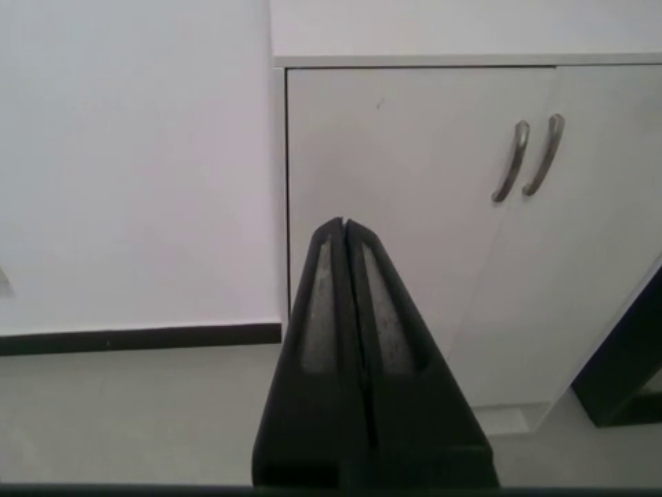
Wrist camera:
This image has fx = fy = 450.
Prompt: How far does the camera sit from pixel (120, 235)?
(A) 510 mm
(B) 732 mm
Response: (B)

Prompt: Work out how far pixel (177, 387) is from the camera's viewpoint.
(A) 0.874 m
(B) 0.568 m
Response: (A)

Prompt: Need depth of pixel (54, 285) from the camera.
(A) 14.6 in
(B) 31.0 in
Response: (B)

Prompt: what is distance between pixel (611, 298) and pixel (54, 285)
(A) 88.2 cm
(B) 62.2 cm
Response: (A)

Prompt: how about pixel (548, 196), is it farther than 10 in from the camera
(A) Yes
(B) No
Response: (A)

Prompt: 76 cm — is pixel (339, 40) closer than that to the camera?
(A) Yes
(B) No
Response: (A)

